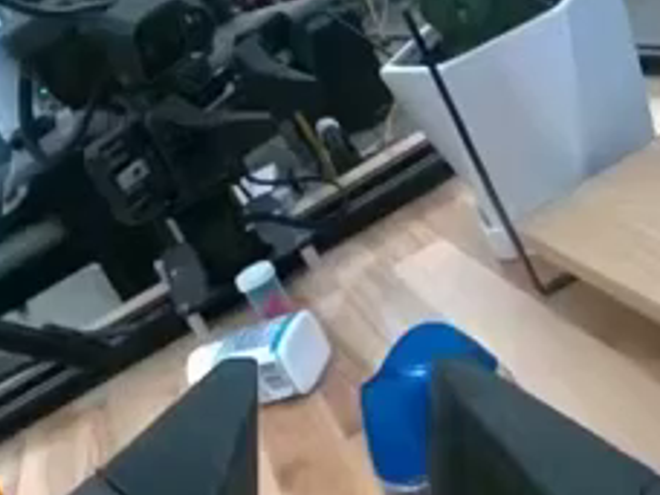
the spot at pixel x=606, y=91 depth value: 0.551 meters
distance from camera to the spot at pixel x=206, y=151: 0.587 meters
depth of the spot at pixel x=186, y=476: 0.073 meters
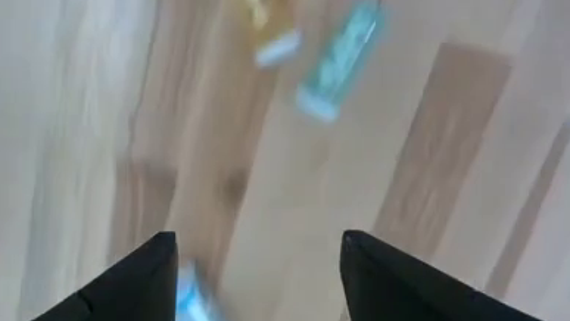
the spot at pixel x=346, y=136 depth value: 0.304 meters
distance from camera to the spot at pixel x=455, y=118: 0.310 meters
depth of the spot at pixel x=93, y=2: 0.262 meters
